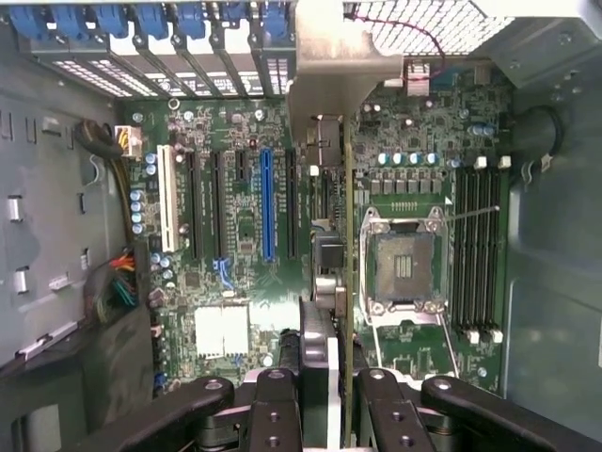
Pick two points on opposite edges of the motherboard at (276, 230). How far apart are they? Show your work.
Real size ≈ 31.3 cm
Edge pixels: (134, 230), (504, 230)
Size in the image = 504 - 134 = 370 px
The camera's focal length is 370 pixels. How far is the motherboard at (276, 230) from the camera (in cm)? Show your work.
Distance from the camera = focal length * real size / size in the image = 370 * 31.3 / 370 = 31.3 cm
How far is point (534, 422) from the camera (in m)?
0.082
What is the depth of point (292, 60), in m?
0.214
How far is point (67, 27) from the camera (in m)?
0.183
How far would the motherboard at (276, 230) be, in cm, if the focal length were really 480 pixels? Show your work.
Distance from the camera = focal length * real size / size in the image = 480 * 31.3 / 370 = 40.6 cm
